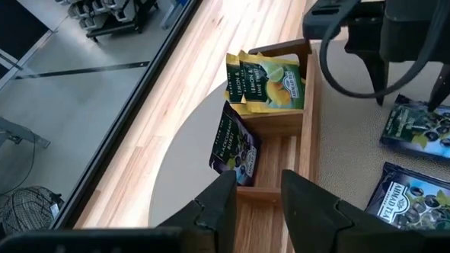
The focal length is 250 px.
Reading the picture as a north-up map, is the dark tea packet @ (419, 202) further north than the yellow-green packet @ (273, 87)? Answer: No
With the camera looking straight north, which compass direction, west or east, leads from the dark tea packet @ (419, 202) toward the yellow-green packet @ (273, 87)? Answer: West
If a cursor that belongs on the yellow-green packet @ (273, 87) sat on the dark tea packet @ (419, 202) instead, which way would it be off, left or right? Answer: Right
